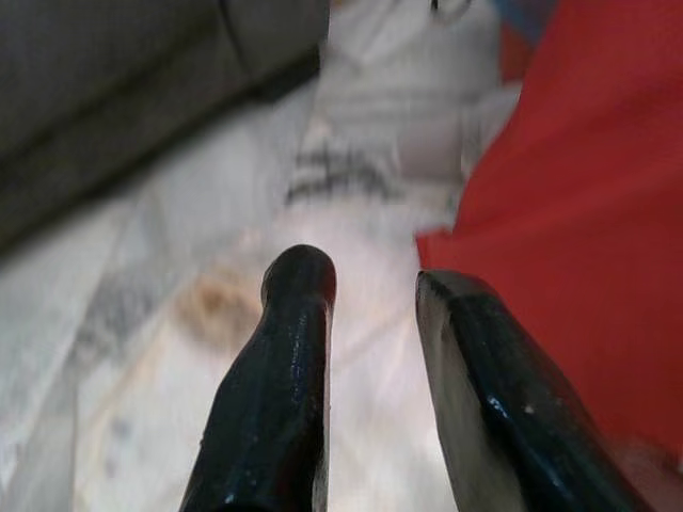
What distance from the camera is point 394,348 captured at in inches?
23.29

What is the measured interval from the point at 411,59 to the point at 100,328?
728 millimetres

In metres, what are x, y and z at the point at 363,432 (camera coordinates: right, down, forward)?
(0.024, 0.225, 0.550)

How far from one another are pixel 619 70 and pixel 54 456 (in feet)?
2.527

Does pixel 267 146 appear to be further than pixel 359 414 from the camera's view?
Yes

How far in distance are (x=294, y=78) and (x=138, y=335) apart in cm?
51.7

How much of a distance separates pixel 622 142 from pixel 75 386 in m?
0.733

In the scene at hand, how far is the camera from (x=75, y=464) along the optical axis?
1.938ft

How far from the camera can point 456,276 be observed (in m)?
0.089

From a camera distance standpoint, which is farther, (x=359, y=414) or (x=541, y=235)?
(x=359, y=414)

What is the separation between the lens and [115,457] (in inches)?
23.05

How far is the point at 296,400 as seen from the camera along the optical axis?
0.057m

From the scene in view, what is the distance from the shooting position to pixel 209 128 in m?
0.833

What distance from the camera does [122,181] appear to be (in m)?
0.816

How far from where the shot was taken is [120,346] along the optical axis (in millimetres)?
656

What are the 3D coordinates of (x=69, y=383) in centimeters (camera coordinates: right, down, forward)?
(-41.0, 19.2, 64.4)

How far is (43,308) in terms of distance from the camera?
2.358 feet

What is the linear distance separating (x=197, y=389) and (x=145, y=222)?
32.7 cm

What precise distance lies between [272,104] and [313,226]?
28.0 centimetres

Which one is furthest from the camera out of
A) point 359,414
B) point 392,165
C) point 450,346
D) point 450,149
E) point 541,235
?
point 392,165

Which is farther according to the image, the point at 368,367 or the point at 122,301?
the point at 122,301

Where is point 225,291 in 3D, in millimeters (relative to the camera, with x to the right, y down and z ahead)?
(-182, 56, 667)

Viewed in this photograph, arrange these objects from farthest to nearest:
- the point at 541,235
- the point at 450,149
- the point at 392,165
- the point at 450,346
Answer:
1. the point at 392,165
2. the point at 450,149
3. the point at 541,235
4. the point at 450,346
